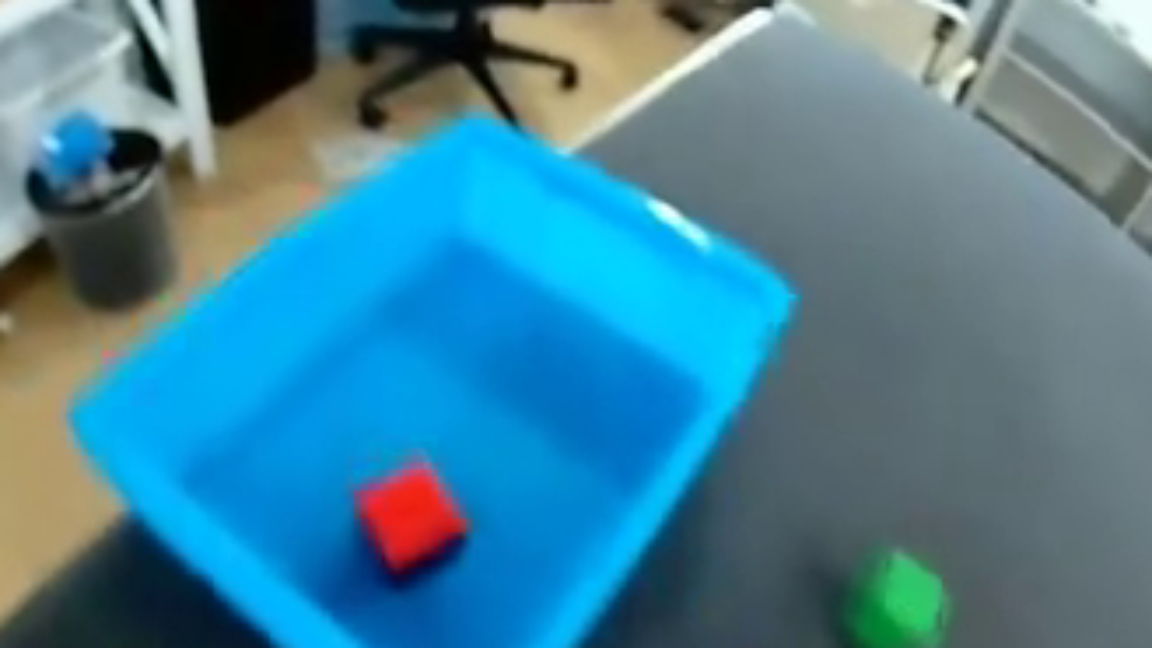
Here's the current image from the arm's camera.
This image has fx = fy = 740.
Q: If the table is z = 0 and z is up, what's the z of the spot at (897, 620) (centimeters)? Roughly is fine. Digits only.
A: 3
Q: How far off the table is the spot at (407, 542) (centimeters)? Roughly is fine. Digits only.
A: 3
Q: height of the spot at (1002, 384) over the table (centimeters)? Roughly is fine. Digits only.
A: 0
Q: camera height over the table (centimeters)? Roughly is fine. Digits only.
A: 26
